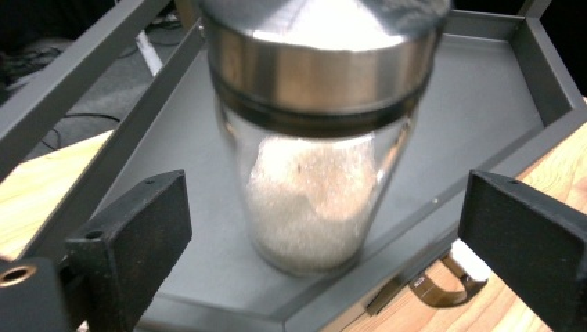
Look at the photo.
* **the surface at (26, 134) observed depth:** 12.9 cm
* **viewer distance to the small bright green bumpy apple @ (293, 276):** small bright green bumpy apple not found
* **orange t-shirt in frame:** no
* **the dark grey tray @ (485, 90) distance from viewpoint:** 22.7 cm
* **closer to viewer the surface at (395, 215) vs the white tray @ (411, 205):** not in frame
